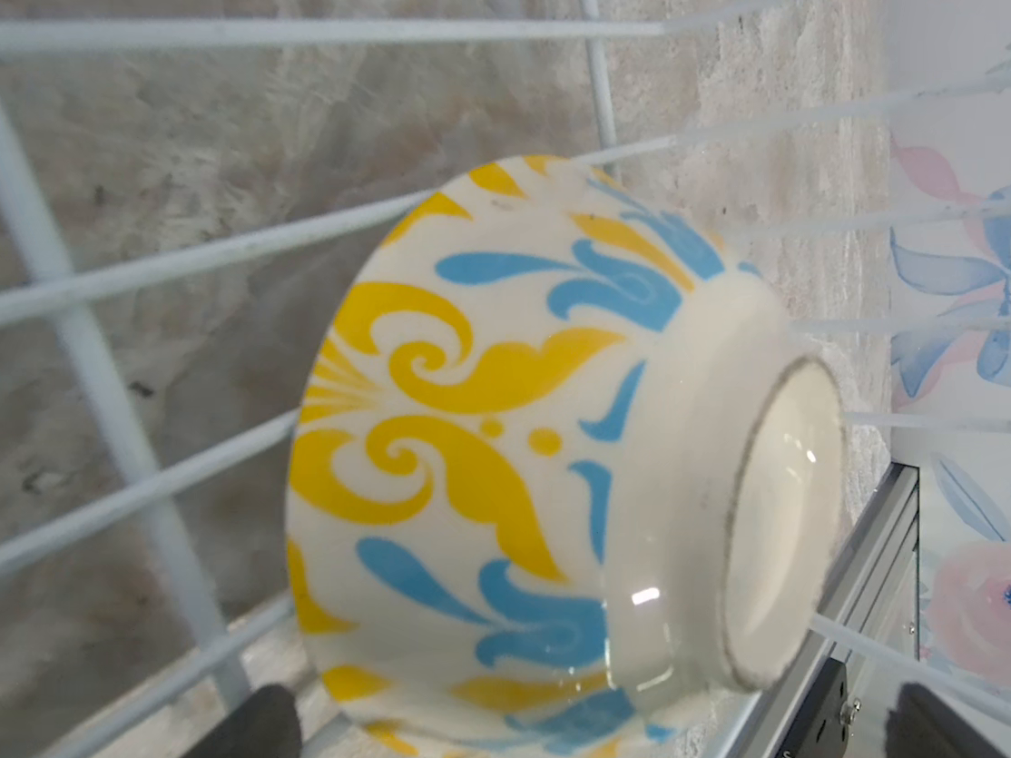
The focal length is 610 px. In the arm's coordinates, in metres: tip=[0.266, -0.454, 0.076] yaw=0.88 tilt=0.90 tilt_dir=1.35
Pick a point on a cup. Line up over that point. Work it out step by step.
Cup: pixel (567, 473)
Where the gripper would land: (588, 721)
Gap right in the picture ≈ -0.008 m
Gap up in the picture ≈ 0.038 m
Picture right, in the arm's axes = (cos(yaw), sin(yaw)) = (cos(0.88), sin(0.88)) = (0.637, 0.771)
Picture up, in the arm's axes = (-sin(yaw), cos(yaw)) = (-0.771, 0.637)
Move = gap right × picture right + gap up × picture up = -0.008 × (0.637, 0.771) + 0.038 × (-0.771, 0.637) = (-0.034, 0.018) m
Goal = tip + move = (0.266, -0.454) + (-0.034, 0.018) = (0.232, -0.436) m
Length of the move = √((-0.034)² + 0.018²) = 0.038 m
Lined up to begin with (within 0.02 m)? 0.038 ≥ 0.02, so no
